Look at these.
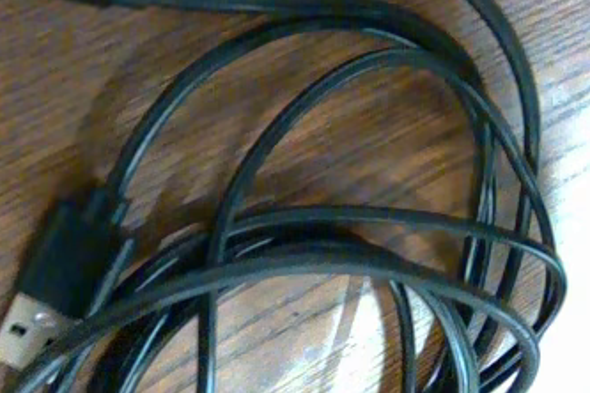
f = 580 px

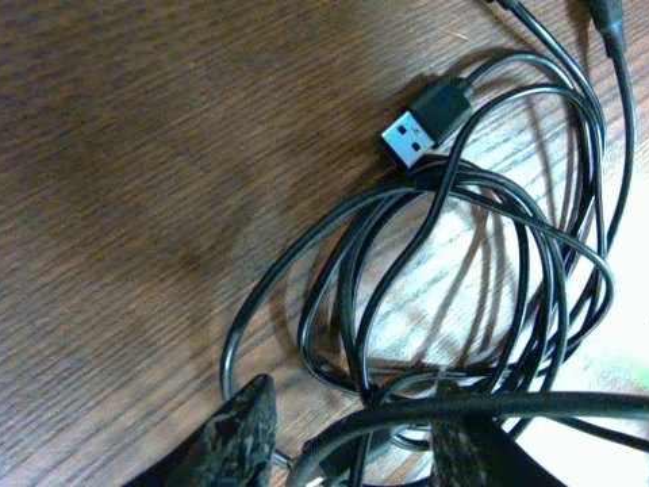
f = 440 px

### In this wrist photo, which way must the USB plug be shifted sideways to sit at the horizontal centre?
left

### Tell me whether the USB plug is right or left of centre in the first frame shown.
left

